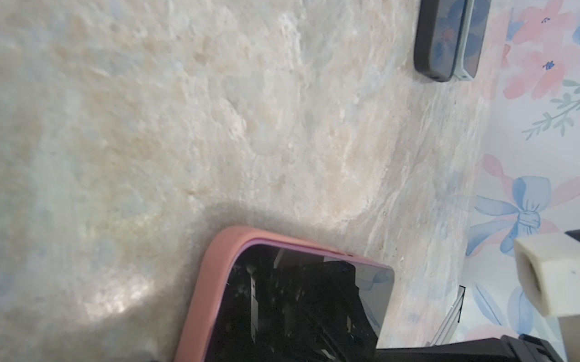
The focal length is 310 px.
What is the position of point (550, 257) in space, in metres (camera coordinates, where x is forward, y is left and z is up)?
(0.153, -0.113, -0.032)

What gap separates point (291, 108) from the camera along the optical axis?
0.127 m

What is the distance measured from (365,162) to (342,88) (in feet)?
0.167

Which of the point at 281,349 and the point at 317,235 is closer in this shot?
the point at 281,349

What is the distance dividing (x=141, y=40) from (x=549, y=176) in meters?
0.694

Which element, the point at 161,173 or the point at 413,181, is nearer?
the point at 161,173

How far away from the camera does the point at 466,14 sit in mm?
281

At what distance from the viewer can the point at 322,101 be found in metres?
0.145

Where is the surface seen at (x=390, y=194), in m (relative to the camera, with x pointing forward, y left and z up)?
(0.237, -0.071, -0.010)

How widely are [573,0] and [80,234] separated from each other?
2.418 feet

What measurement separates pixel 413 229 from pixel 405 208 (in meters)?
0.040

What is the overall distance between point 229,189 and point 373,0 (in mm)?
128

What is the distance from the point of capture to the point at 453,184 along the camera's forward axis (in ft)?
1.352

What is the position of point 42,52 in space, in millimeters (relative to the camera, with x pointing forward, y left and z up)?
(57, 51, 25)

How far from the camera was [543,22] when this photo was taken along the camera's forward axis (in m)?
0.582

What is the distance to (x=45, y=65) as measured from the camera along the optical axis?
5.8 cm

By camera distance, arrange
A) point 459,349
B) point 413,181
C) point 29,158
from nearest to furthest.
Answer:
1. point 29,158
2. point 459,349
3. point 413,181

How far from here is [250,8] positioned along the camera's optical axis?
10.2 cm

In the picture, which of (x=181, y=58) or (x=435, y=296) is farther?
(x=435, y=296)

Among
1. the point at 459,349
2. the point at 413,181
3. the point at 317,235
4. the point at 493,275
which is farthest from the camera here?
the point at 493,275

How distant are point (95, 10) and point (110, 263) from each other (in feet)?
0.185

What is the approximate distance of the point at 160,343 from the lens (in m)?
0.088

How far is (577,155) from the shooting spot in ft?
1.868
